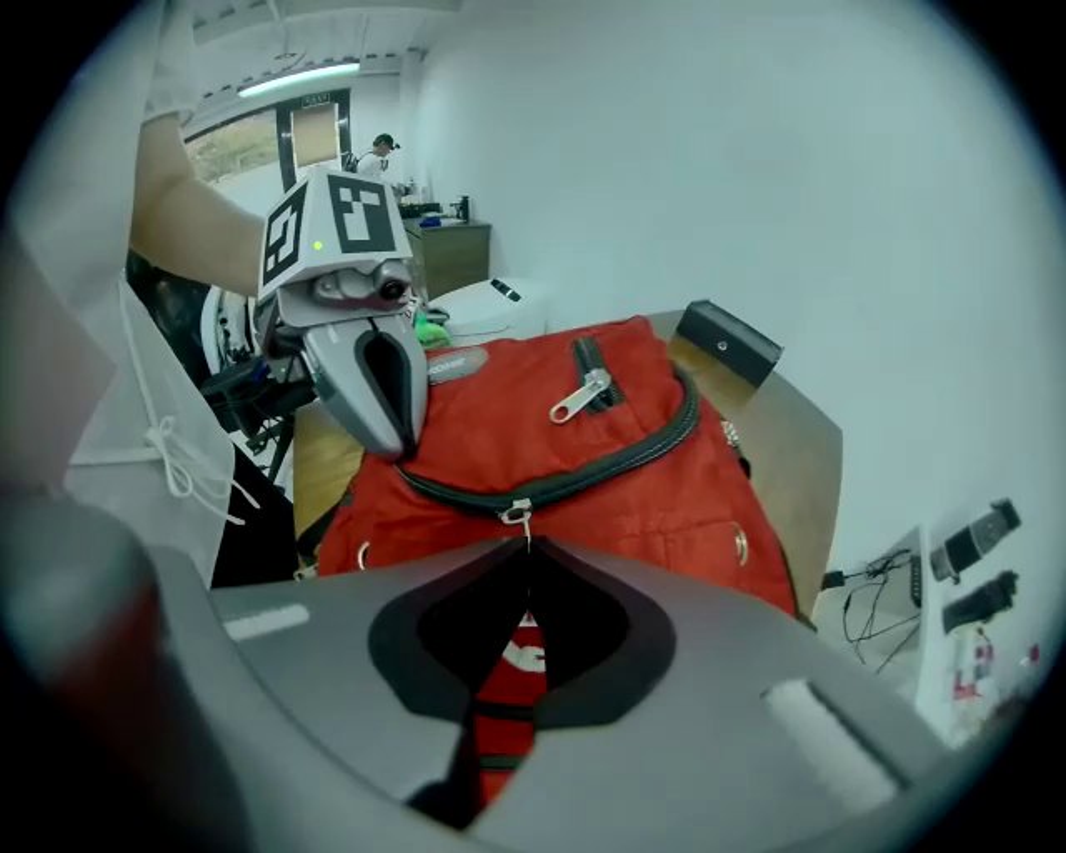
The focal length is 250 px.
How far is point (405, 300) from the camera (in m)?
0.184
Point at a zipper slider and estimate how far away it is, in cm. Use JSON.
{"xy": [597, 380], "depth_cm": 16.9}
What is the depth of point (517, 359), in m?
0.207
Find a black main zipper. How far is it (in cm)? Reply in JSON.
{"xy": [683, 427], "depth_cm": 14.1}
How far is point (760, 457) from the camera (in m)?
0.322
